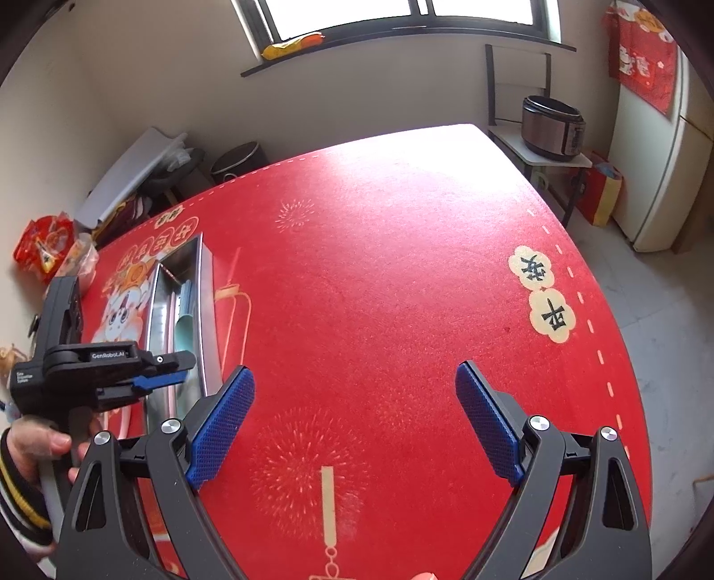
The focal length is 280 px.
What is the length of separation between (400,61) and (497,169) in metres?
0.904

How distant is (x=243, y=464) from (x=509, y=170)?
48.8 centimetres

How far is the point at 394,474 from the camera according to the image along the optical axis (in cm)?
17.2

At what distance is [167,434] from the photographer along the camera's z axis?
0.064 metres

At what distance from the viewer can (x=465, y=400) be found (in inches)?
4.03

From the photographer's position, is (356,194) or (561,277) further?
(356,194)

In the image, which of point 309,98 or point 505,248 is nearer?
point 505,248

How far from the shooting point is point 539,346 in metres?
0.195

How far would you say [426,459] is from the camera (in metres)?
0.173

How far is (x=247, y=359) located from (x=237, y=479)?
12.2 centimetres

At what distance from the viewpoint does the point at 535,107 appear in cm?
66.8

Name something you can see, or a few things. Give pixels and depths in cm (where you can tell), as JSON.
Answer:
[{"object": "tray", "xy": [205, 286], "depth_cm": 30.5}, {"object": "fridge", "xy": [660, 179]}, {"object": "rice cooker", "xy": [553, 130], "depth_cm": 66.8}]

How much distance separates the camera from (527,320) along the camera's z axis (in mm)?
211

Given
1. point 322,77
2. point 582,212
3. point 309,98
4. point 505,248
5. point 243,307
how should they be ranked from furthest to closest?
point 582,212, point 309,98, point 322,77, point 243,307, point 505,248

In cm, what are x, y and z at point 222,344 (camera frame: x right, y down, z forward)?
(-14.3, 5.4, 28.0)

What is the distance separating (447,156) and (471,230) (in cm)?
17.6

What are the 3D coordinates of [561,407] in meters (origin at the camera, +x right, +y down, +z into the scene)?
(0.168, 0.089, 0.161)

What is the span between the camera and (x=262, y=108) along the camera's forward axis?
954 mm
